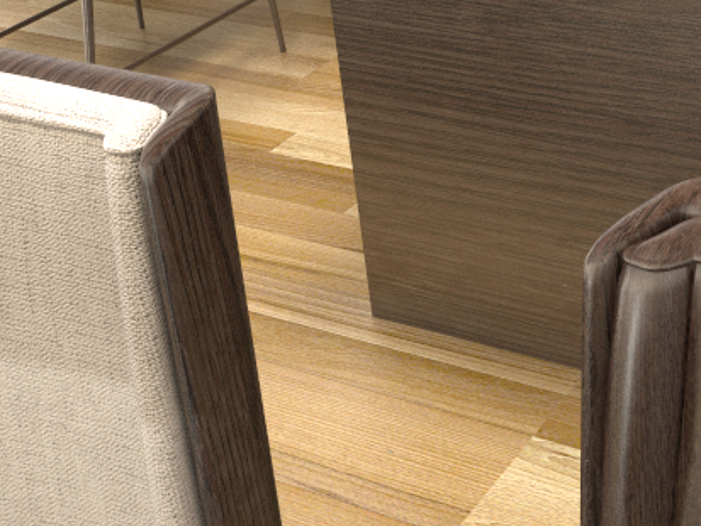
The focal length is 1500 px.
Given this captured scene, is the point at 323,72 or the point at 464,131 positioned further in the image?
the point at 323,72

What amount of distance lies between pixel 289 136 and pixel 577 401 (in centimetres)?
96

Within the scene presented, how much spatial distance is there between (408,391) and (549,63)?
1.61ft

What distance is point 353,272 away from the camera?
228 centimetres

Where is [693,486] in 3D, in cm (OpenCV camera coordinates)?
(12, 8, 54)

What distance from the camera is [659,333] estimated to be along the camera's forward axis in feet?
1.67

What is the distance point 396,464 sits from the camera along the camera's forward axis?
188cm

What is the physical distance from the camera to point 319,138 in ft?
8.84

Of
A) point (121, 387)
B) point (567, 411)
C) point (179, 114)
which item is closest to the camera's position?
point (179, 114)

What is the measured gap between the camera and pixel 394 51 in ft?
6.27

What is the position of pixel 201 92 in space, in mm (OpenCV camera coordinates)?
(-64, -74, 659)

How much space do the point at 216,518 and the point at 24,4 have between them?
2962 mm

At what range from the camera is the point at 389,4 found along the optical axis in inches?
73.9

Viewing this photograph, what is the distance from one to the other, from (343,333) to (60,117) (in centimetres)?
150

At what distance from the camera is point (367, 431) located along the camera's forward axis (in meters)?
1.95

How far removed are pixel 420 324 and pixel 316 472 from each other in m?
0.32

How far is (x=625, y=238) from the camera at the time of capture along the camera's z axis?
51 centimetres

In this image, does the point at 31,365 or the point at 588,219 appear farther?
the point at 588,219

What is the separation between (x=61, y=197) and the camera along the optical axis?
0.67 metres

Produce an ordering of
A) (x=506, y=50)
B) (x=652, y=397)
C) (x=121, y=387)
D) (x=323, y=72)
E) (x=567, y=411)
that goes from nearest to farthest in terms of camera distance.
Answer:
(x=652, y=397), (x=121, y=387), (x=506, y=50), (x=567, y=411), (x=323, y=72)

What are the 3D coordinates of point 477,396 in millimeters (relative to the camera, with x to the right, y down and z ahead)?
(166, 172, 1978)

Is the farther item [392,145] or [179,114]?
[392,145]

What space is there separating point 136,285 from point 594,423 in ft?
0.69
